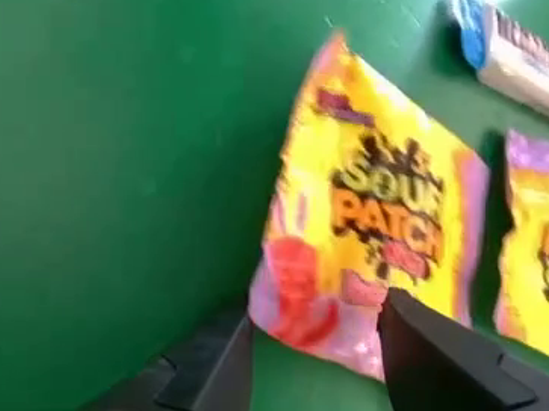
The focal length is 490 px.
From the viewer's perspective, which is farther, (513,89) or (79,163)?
(513,89)

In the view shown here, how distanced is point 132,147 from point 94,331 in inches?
1.57

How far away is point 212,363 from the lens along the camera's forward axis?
0.07 meters

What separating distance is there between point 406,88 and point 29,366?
130 mm

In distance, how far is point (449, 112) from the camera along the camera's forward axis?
0.545 ft

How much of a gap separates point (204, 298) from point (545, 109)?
0.16 meters

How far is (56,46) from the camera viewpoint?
0.345ft

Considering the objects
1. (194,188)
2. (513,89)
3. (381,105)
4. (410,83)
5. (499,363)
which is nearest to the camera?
(499,363)

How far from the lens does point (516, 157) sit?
16.7 centimetres

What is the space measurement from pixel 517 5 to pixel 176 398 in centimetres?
21.4

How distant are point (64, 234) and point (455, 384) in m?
0.07

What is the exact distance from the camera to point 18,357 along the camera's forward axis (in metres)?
0.09

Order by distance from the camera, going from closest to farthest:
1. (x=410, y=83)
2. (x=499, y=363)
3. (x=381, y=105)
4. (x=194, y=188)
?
1. (x=499, y=363)
2. (x=194, y=188)
3. (x=381, y=105)
4. (x=410, y=83)

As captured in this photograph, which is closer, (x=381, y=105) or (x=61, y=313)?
(x=61, y=313)

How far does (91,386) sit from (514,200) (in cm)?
13.7

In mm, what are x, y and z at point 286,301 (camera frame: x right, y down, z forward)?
(3, 20, 102)

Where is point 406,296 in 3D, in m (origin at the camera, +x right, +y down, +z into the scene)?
(0.027, 0.019, 0.099)

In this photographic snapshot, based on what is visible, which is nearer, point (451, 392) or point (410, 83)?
point (451, 392)

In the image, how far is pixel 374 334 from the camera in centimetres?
11.4

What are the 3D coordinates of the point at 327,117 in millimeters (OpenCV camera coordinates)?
(13, -22, 124)

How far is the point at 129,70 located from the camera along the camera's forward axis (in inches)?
4.42

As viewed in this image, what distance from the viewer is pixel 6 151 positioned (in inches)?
3.74

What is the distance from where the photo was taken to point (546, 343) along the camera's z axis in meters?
0.15
